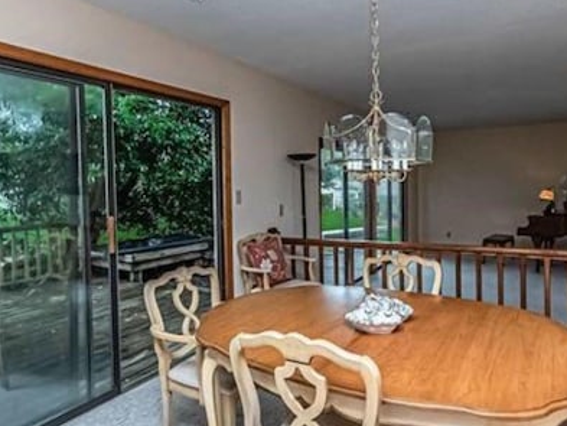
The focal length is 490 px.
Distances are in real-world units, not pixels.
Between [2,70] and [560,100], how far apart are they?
617 centimetres

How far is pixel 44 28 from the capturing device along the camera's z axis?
2608 mm

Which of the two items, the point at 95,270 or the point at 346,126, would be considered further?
the point at 95,270

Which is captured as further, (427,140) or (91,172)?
(91,172)

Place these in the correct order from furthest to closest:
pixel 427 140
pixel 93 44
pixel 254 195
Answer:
pixel 254 195, pixel 93 44, pixel 427 140

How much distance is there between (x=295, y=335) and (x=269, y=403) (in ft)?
5.66

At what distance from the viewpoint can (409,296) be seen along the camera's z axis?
2.60 metres

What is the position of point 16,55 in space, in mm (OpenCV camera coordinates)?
(-1357, -804, 2474)

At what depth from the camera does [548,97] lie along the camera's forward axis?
5.85m

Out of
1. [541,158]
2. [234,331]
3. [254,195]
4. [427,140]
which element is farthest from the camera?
[541,158]

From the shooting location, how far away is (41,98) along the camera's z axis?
272cm

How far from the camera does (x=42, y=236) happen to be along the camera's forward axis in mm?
2785

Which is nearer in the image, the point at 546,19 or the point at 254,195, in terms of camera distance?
the point at 546,19

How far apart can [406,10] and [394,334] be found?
6.48 ft

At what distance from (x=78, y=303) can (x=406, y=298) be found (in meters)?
1.91

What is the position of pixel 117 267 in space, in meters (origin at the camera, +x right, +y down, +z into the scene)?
(-1.05, 0.34, 3.18)

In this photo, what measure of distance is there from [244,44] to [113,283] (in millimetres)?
1954

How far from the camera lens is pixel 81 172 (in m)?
2.94

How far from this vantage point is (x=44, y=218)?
2.78 metres

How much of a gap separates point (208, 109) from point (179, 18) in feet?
3.28

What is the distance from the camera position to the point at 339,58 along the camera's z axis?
4061 mm

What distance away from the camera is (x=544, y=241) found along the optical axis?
22.9 ft

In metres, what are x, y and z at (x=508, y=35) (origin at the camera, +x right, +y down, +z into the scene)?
(1.61, -1.27, 3.36)
